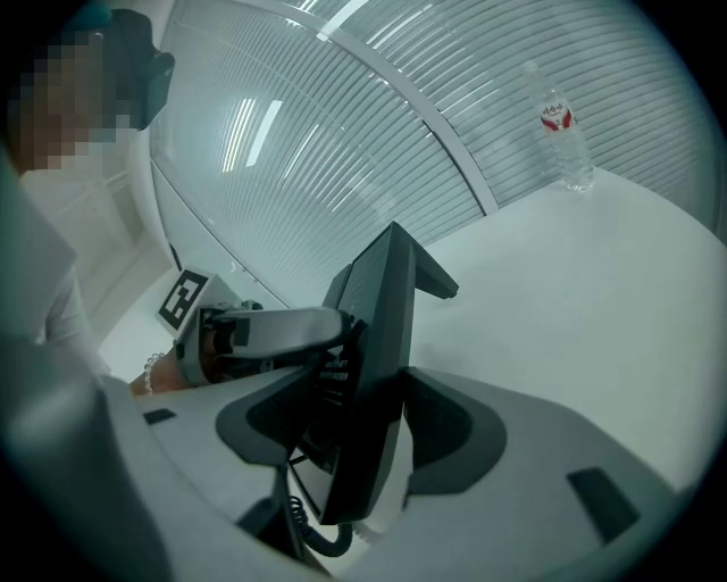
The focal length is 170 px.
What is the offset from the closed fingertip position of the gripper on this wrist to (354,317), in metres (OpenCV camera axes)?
(0.001, -0.031, 0.016)

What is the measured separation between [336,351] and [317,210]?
1.748ft

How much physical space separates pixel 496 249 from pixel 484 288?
0.293ft

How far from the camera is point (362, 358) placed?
0.328 ft

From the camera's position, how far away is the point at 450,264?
32.6cm

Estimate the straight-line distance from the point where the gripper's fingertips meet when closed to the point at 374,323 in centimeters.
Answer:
3.3

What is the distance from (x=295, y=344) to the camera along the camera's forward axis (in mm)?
99

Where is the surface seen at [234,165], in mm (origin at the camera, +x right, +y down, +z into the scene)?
(-505, -478, 491)

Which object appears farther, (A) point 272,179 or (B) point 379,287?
(A) point 272,179

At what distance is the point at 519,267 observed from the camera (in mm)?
202

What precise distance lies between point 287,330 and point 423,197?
1.477ft

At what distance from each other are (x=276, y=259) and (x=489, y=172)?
88.0cm

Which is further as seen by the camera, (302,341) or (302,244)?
(302,244)

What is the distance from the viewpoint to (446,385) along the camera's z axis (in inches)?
2.93

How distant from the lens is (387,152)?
0.36 m

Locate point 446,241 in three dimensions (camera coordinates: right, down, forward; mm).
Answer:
(204, -113, 389)

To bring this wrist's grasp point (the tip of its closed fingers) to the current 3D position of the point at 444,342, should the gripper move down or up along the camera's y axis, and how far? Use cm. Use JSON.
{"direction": "down", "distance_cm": 2.3}

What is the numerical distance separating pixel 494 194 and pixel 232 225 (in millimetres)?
1079

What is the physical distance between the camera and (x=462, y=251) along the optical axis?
0.32 metres

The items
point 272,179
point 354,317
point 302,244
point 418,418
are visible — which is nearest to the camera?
point 418,418

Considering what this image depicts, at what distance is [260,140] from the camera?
15.95 inches

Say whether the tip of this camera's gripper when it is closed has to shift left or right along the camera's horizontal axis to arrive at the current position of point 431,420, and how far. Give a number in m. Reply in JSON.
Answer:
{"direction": "right", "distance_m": 0.042}

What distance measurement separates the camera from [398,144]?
0.34 meters

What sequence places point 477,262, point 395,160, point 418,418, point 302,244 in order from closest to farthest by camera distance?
point 418,418
point 477,262
point 395,160
point 302,244

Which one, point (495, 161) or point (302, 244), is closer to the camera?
point (495, 161)

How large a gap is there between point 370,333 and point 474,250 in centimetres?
30.3

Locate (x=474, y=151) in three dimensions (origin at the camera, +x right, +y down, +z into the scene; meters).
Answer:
(0.246, -0.302, 0.283)
